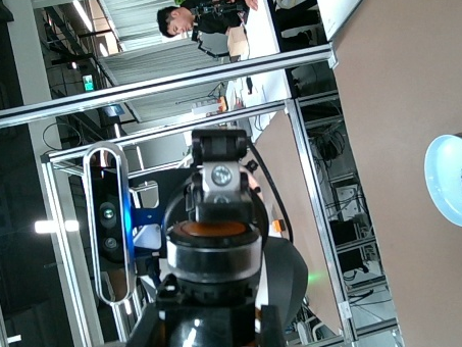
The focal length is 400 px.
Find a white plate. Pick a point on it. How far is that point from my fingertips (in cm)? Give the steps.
Where the fingertips would meet: pixel (215, 328), depth ~ 16.4 cm
White plate: pixel (450, 152), depth ~ 77.7 cm
Forward = object depth - fingertip depth = 77.7 - 16.4 = 61.3 cm
Right of the fingertips ~ 42.4 cm
Down from the fingertips ~ -12.3 cm
Straight-line distance = sqrt(forward**2 + right**2 + down**2) = sqrt(61.3**2 + 42.4**2 + (-12.3)**2) = 75.5 cm
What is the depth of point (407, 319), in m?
1.167
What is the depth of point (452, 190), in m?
0.792
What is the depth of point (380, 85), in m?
1.006
